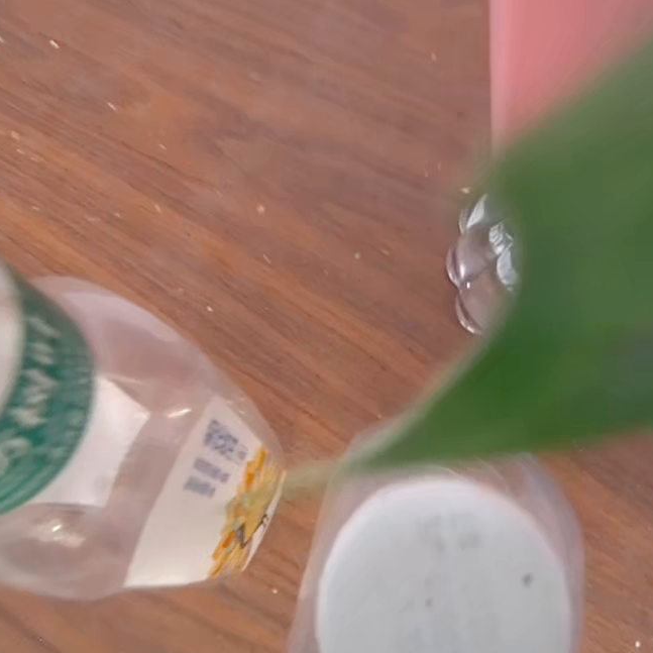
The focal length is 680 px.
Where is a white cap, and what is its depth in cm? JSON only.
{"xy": [448, 617], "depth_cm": 11.0}
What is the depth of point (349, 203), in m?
0.315
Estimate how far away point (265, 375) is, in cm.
28.9
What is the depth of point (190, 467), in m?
0.153
